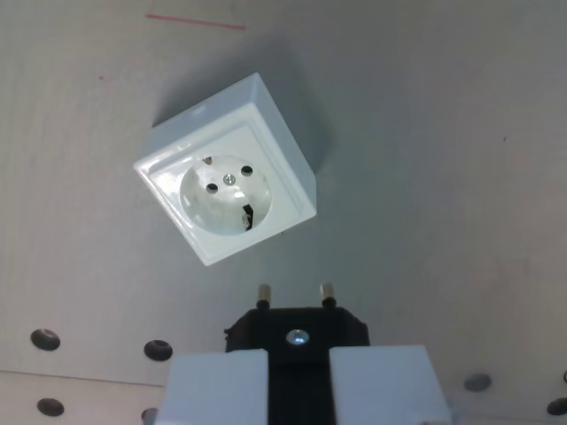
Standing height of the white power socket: 52 mm
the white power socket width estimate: 71 mm
